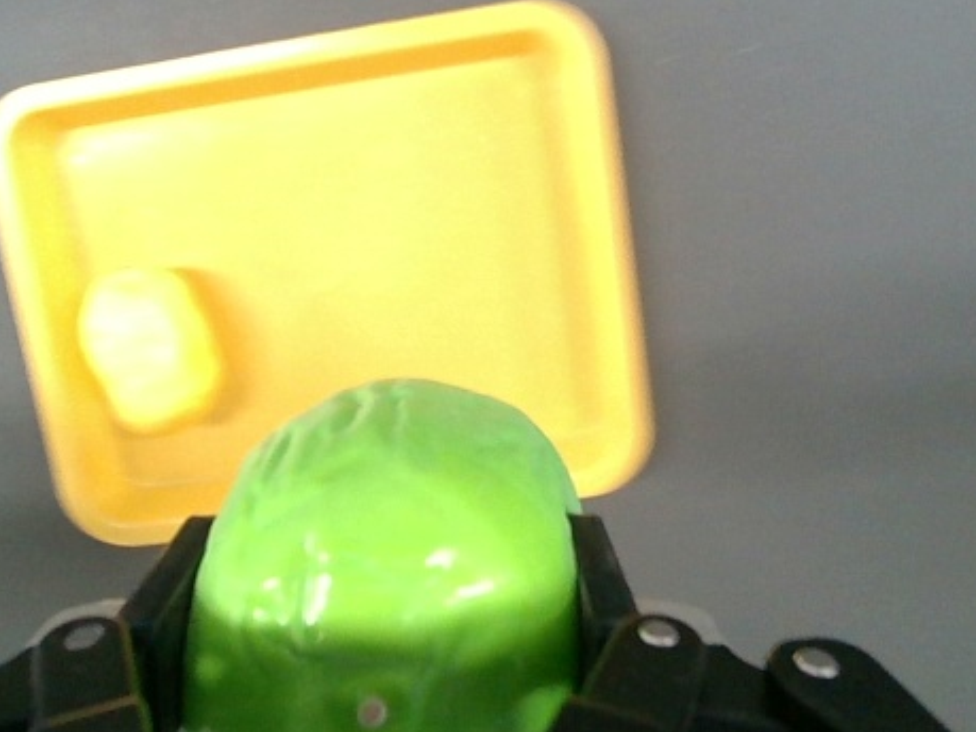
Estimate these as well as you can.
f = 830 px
To sit at the horizontal centre of the frame, the potato should move right.
In terms of distance from the viewer, the tray at (383, 226) is, compared with the green apple, farther.
In image terms, the vertical direction the green apple must move to reach the tray at (383, 226) is up.
the green apple is the destination; in depth from the camera, the potato goes closer
